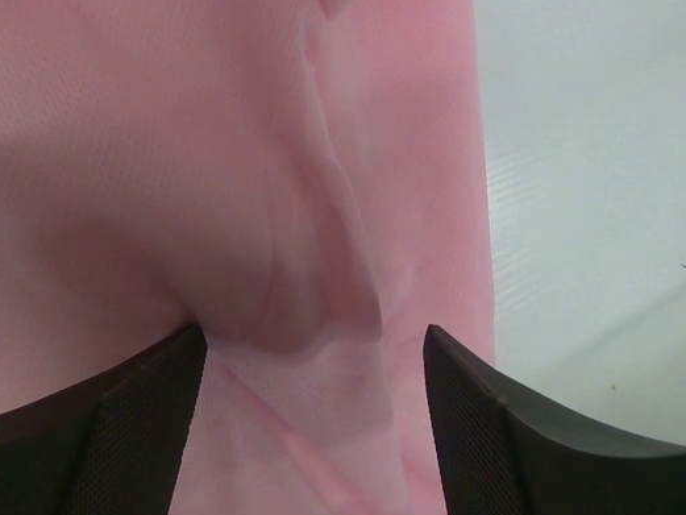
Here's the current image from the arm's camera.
The point at (299,150) — depth? 0.142 m
Which one's further back, the point at (597,1) or the point at (33,261)? The point at (597,1)
What is the distance between the camera and the point at (129,16)? 0.117 m
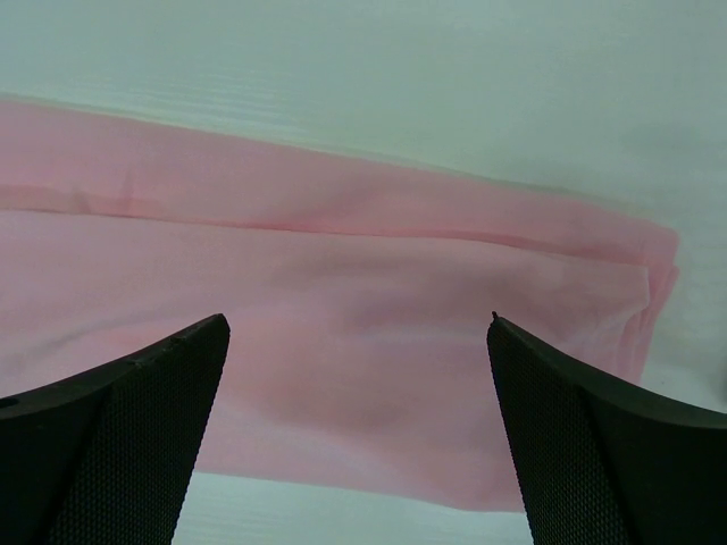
The point at (80,363) — depth? 0.223 m
What is the distance between the camera and the point at (498,475)? 0.235 m
